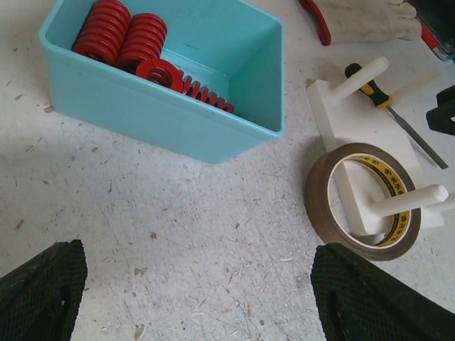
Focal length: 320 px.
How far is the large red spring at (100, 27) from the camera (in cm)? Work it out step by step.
Actual size ≈ 2.7 cm
Opposite edges: (85, 22), (124, 36)
Size in the image = sqrt((124 - 85)^2 + (36 - 22)^2) = 41 px
Distance from the camera = focal length * actual size / size in the image = 320 * 2.7 / 41 = 21.1 cm
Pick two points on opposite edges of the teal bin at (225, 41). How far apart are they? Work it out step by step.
Actual size ≈ 14.2 cm
Opposite edges: (49, 13), (284, 94)
Size in the image = sqrt((284 - 49)^2 + (94 - 13)^2) = 249 px
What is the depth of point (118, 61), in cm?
21.9
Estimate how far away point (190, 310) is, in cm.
19.6
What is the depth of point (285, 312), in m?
0.22
